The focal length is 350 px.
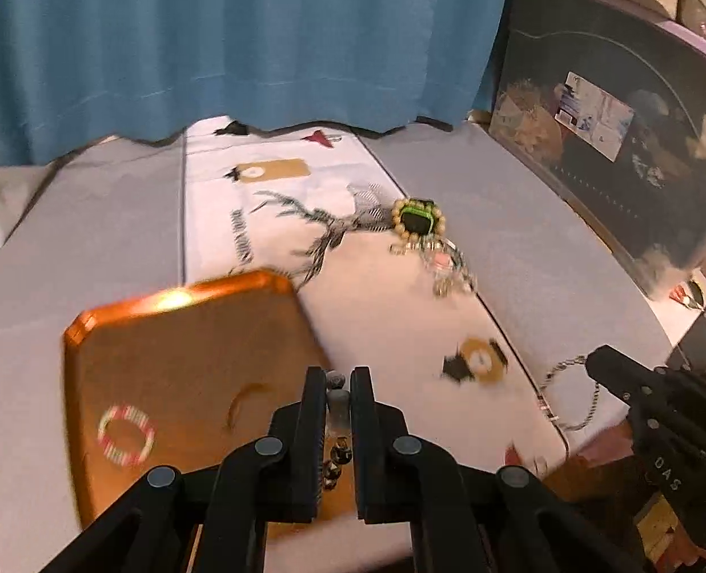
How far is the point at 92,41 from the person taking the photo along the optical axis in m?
0.353

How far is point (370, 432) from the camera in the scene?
0.259 ft

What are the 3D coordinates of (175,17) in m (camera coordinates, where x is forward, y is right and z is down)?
(0.381, -0.275, -0.427)

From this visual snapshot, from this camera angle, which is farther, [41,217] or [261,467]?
[41,217]

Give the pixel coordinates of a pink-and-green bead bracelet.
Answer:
[125,435]

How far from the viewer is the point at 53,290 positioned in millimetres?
311

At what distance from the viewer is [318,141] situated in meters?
0.600

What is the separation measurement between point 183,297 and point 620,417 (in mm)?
526

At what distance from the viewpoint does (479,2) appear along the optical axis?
0.473 meters

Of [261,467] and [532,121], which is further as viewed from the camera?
[532,121]

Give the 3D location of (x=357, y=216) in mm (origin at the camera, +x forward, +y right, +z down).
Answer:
(466, 6, -94)

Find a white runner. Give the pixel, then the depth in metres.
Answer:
(284, 224), 0.436 metres

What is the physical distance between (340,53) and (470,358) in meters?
0.511

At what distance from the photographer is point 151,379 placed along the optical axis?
0.276 meters

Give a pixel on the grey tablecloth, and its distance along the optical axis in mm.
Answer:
[541,253], 479 mm

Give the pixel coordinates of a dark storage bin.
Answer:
(655,138)

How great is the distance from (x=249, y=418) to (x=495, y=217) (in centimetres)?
45.5

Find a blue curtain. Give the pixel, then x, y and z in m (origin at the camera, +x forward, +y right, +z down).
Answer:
(204, 13), at (0.410, -0.239, -0.450)

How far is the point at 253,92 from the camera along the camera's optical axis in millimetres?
512

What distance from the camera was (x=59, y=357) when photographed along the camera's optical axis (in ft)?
0.866

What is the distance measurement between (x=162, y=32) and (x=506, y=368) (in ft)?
2.181

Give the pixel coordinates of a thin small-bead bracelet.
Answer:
(569, 389)

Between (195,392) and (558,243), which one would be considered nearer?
(195,392)
